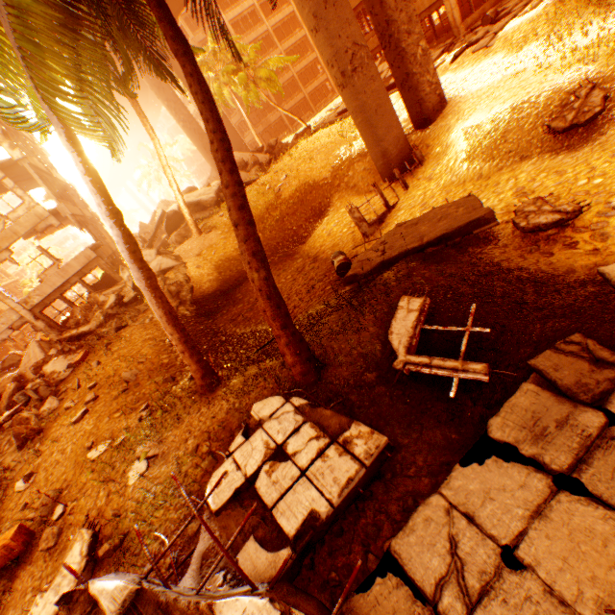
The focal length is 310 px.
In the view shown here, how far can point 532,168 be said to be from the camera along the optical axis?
8461 mm

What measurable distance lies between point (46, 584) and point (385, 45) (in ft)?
61.6

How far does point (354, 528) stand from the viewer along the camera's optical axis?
362cm

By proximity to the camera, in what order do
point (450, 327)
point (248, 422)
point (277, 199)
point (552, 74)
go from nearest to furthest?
point (450, 327) < point (248, 422) < point (552, 74) < point (277, 199)

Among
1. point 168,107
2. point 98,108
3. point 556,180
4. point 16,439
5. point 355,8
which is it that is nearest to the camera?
point 98,108

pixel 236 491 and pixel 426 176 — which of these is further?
pixel 426 176

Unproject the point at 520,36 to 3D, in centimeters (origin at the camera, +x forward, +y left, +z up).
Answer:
(1364, -944, 1200)

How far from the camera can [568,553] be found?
2.51 meters

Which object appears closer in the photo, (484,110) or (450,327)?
(450,327)

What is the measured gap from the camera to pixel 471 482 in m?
3.29

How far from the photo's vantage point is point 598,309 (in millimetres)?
4285

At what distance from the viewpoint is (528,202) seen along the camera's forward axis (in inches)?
268

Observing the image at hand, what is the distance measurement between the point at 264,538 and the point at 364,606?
1.18 meters

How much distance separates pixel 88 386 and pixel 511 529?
36.1 ft

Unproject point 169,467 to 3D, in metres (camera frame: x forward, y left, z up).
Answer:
(5.38, 2.41, -2.80)

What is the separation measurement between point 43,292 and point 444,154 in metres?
22.3

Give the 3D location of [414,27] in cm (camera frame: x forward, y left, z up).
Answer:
(1257, -438, 1145)

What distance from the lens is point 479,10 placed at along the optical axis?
67.3ft

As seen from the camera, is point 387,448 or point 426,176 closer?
point 387,448

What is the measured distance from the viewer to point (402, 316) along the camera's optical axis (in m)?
5.44

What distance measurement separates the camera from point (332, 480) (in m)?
3.58

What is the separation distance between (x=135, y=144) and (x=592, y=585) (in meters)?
82.6

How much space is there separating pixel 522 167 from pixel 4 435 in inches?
724
